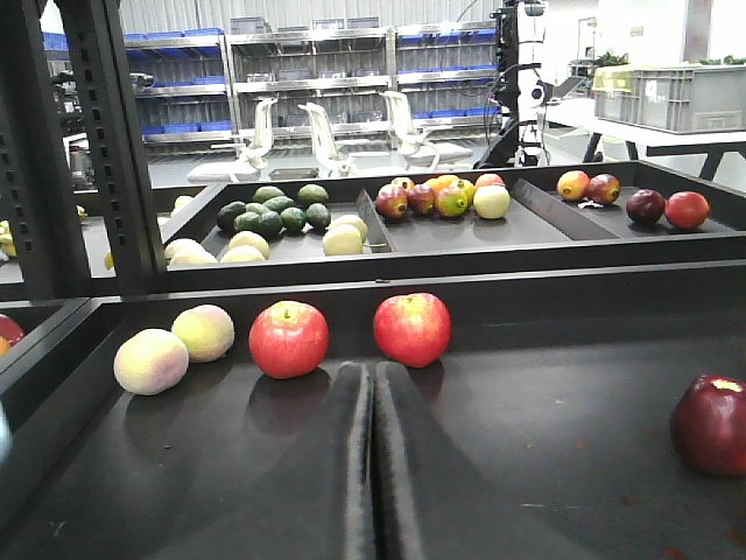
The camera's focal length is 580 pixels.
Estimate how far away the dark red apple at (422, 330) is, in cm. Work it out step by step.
True span ≈ 9.4 cm
Edges: (374, 330), (450, 330)
Span in pixels = 450 − 374 = 76 px
Depth = focal length × true span ÷ span in pixels = 580 × 9.4 ÷ 76 = 71.7 cm
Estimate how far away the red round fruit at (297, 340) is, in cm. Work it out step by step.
True span ≈ 9.5 cm
Edges: (248, 340), (328, 340)
Span in pixels = 328 − 248 = 80 px
Depth = focal length × true span ÷ span in pixels = 580 × 9.5 ÷ 80 = 68.9 cm
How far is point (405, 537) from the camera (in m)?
0.06
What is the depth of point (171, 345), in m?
0.69
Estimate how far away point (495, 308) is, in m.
0.83
